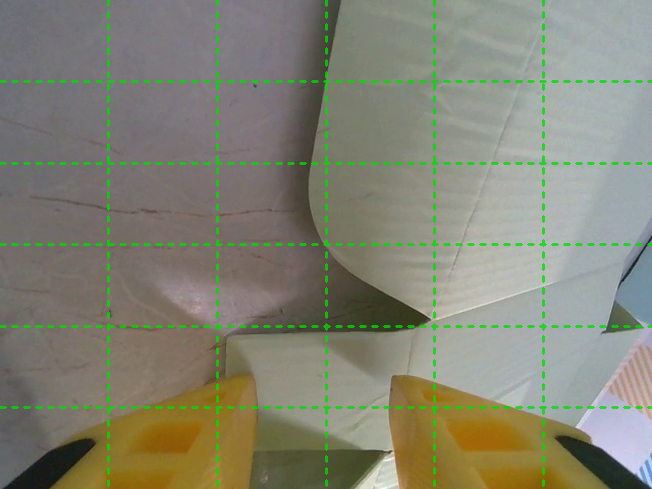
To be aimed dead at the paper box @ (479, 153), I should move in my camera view up.
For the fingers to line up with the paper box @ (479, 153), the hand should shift 3.8 centimetres to the right.
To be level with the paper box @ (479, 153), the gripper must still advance 2.9 centimetres.
